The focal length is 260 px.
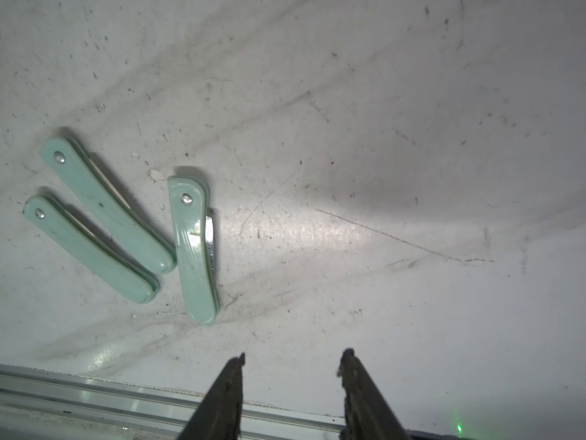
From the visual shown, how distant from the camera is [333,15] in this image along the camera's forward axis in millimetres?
112

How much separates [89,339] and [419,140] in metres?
0.28

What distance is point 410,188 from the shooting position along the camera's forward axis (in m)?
0.13

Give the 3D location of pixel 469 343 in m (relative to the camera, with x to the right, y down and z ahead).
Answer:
(0.110, 0.071, 0.160)

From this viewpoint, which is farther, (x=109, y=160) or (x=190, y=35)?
(x=109, y=160)

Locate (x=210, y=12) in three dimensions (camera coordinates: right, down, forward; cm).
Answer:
(-3.7, -8.7, 11.9)

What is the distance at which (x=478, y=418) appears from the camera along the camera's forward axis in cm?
18.3

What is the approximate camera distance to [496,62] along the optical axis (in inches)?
4.27

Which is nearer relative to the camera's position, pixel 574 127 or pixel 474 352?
pixel 574 127

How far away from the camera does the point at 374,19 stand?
0.361 feet

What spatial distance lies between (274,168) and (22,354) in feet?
1.00

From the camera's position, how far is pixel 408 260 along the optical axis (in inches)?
5.76

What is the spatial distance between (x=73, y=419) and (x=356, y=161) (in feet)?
1.24

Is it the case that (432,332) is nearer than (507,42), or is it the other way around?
(507,42)

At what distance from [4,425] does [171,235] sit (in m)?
0.37

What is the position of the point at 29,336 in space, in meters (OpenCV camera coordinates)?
(-0.237, 0.098, 0.233)

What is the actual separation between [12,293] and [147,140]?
0.632 ft

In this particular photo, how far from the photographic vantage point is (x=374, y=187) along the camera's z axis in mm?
135

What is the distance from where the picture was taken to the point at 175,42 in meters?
0.13

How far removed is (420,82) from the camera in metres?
0.12

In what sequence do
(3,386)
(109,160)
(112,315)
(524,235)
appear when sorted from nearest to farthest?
(524,235) → (109,160) → (112,315) → (3,386)

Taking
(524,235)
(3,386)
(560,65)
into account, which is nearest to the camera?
(560,65)

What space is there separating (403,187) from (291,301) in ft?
0.31
